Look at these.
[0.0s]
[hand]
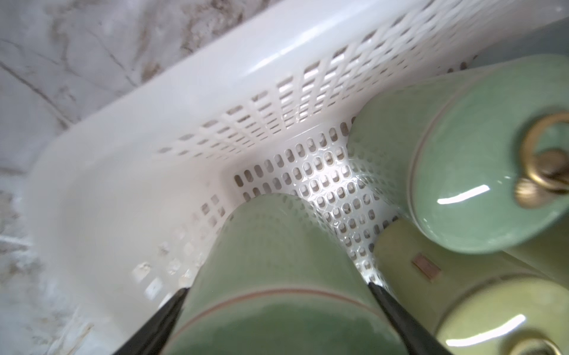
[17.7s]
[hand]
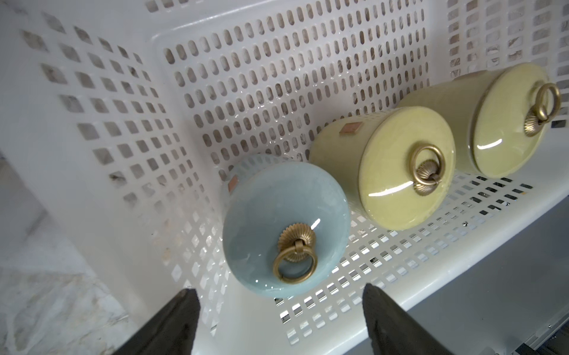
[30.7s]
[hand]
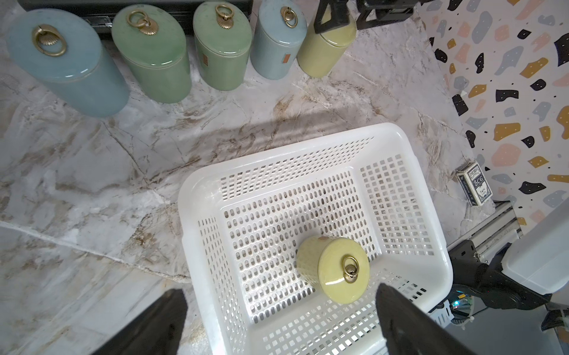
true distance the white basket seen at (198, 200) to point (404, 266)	36 cm.
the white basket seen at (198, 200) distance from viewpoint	22 cm.
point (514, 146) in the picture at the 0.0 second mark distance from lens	7 cm.
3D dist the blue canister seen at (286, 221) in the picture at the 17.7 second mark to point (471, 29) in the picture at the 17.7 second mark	26 cm.
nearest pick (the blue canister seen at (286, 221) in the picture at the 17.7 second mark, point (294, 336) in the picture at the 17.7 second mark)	The blue canister seen at (286, 221) in the picture at the 17.7 second mark.
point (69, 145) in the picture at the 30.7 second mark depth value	27 cm.
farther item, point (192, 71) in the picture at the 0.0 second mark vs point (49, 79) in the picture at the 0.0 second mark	Point (49, 79) in the picture at the 0.0 second mark.
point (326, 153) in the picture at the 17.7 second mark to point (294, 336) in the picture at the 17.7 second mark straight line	13 cm.
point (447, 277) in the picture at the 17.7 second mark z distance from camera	16 cm.
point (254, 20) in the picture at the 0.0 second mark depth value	5 cm.
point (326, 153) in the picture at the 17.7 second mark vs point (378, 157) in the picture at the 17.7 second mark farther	Point (326, 153) in the picture at the 17.7 second mark.
